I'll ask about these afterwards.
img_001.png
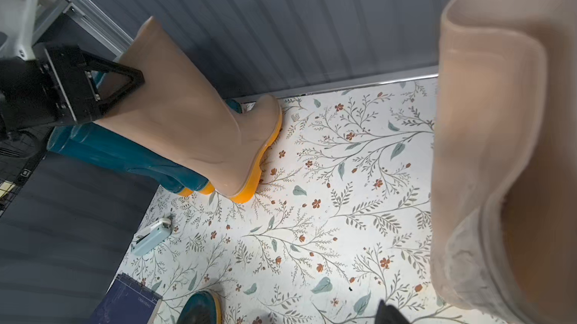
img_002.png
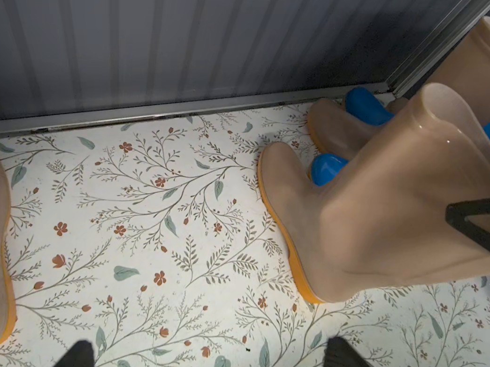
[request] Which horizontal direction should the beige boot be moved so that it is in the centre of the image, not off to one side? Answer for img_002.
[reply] left
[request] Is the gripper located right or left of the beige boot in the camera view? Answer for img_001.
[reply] left
